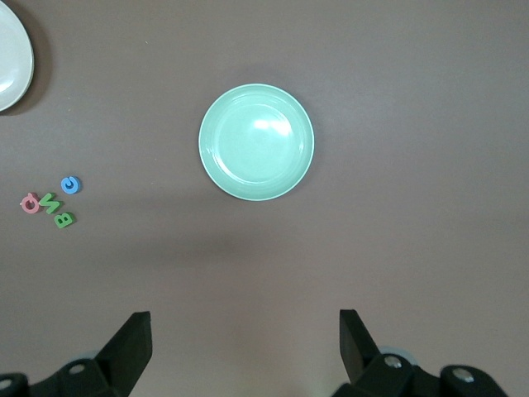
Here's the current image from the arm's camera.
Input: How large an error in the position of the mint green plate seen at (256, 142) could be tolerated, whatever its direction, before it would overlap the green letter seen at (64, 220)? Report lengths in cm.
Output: 27
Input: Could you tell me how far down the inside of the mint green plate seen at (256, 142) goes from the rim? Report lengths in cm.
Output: 2
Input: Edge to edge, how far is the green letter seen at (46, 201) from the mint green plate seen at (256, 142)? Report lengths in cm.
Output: 28
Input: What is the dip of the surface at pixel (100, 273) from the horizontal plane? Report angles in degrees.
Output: 0
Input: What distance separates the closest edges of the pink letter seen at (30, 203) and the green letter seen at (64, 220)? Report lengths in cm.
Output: 3
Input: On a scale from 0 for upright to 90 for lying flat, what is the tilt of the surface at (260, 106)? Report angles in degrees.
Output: 84
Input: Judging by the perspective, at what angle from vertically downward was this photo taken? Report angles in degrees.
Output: 9
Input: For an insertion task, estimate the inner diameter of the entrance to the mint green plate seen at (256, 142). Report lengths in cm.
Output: 19
